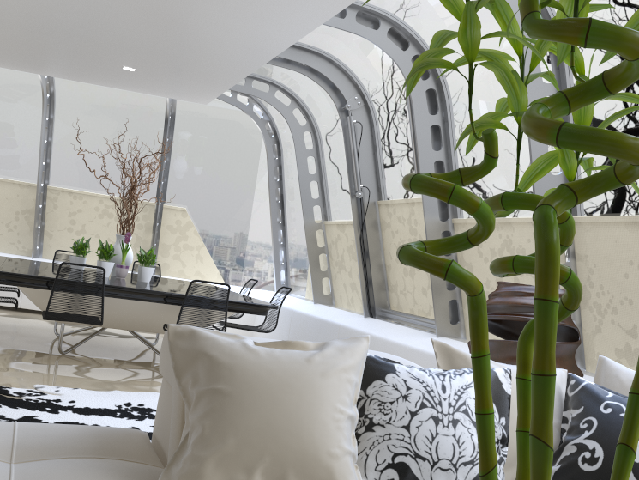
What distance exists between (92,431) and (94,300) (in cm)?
434

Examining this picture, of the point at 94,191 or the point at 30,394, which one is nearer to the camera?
the point at 30,394

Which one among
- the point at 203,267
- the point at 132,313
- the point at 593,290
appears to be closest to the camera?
the point at 593,290

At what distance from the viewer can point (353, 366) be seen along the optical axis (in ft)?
7.24

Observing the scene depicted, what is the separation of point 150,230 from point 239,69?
4.13 metres

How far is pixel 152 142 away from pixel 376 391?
349 inches

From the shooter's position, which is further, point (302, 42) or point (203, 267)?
point (203, 267)

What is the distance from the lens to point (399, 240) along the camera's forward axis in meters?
7.39

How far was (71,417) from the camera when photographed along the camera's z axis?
4.75 meters

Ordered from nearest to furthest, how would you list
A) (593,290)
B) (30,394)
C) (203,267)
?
(593,290), (30,394), (203,267)

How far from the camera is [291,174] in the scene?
10409 mm

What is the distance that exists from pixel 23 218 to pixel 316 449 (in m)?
9.60

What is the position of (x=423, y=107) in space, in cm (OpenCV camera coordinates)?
(86, -109, 631)

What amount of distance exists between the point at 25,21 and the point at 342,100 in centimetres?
295

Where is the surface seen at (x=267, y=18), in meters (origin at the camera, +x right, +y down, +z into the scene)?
(-0.38, -1.62, 5.68)

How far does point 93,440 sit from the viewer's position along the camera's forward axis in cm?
247

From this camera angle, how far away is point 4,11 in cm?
668

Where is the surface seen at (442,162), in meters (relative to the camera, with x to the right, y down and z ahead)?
(1.05, -0.66, 6.47)

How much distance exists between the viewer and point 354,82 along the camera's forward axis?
763 centimetres

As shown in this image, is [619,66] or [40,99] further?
[40,99]

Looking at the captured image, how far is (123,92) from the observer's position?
33.6ft

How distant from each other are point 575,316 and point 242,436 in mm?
3588

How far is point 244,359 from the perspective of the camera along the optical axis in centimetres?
212
